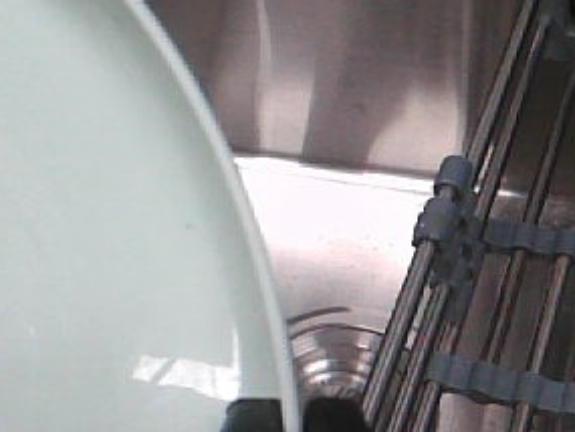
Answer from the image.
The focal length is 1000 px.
the surface at (118, 374) camera range - 14.3 centimetres
the surface at (160, 271) camera range - 14.2 centimetres
the surface at (101, 255) camera range - 14.5 centimetres
the surface at (55, 392) camera range - 14.6 centimetres
